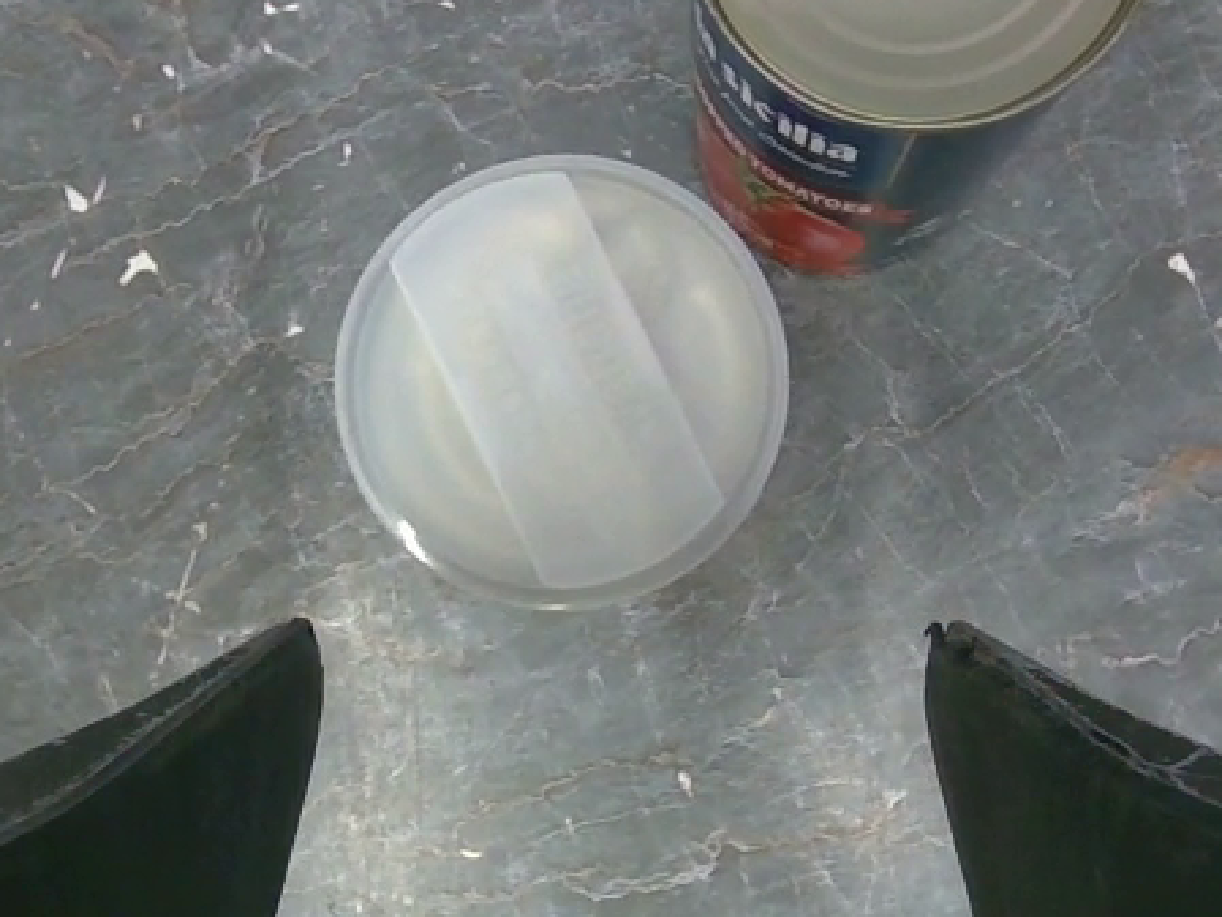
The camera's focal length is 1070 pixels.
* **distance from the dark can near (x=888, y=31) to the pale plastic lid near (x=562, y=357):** 7.4cm.
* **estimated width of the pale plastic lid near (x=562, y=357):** 6.6cm.
